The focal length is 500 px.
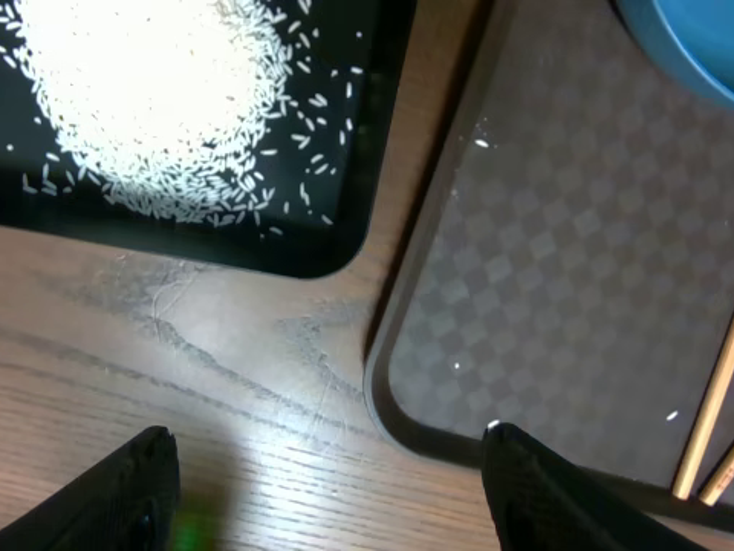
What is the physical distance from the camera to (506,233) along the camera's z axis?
0.26m

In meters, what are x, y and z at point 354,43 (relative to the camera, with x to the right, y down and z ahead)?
(-0.006, -0.104, 0.223)

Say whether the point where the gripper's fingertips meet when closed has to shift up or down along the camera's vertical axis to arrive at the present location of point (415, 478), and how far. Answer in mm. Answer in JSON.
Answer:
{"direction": "down", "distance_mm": 81}

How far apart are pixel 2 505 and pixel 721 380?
40.4cm

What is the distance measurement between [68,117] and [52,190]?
3.4 cm

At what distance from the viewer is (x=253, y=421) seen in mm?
262

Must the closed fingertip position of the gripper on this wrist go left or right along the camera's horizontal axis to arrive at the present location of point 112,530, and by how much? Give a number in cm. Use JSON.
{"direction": "left", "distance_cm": 3.0}

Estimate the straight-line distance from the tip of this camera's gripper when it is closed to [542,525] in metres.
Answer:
0.04

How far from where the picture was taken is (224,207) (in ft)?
0.76

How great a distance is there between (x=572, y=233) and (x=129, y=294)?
8.85 inches

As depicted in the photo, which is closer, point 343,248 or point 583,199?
point 343,248

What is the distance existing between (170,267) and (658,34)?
0.766 feet

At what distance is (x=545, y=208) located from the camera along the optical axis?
0.26m

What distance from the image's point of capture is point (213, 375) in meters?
0.25

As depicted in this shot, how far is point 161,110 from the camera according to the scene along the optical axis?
0.22 metres

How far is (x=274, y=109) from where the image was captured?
22.4 centimetres

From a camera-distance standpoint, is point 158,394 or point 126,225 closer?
point 126,225

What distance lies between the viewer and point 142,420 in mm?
252

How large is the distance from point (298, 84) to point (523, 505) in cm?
19.9

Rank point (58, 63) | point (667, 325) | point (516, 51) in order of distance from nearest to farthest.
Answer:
point (58, 63) < point (516, 51) < point (667, 325)

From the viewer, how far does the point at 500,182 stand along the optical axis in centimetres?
24.9

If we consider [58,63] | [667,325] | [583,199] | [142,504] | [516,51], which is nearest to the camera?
[142,504]

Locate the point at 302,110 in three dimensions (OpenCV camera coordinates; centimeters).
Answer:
(-3.0, -7.5, 22.6)

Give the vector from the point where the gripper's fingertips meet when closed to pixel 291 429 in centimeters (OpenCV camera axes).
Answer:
(-3.2, 4.9, 17.1)

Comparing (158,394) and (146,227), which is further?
(158,394)

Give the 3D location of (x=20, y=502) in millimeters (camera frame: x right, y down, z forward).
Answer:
(-188, 124, 253)

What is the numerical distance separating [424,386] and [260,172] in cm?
13.9
